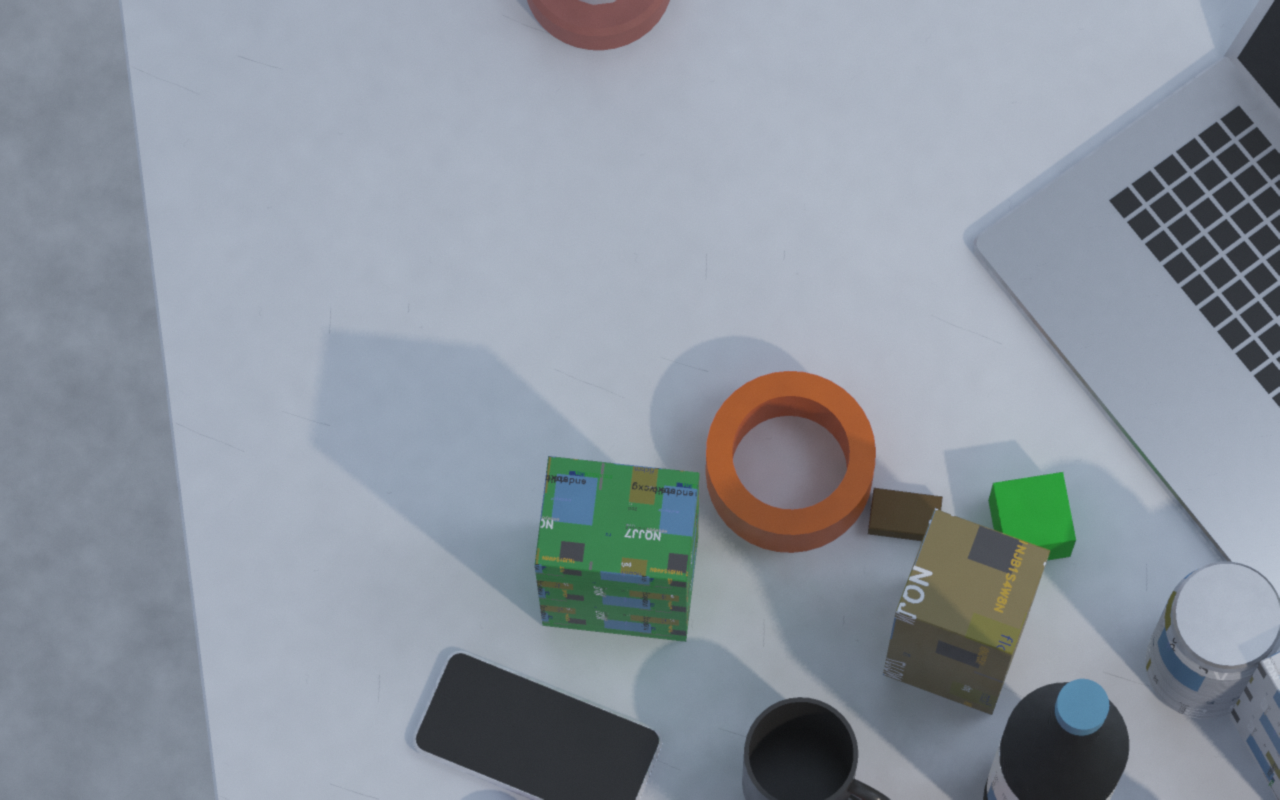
<question>In this picture, how far from the camera is the block @ (901, 513) in m? Number only.</question>
<answer>2.87</answer>
<question>What's the distance between the block @ (901, 513) and the jar @ (1213, 638) in m? Number only.</question>
<answer>0.25</answer>
<question>does the jar @ (1213, 638) sit further than 2 metres away from the lens</question>
<answer>yes</answer>
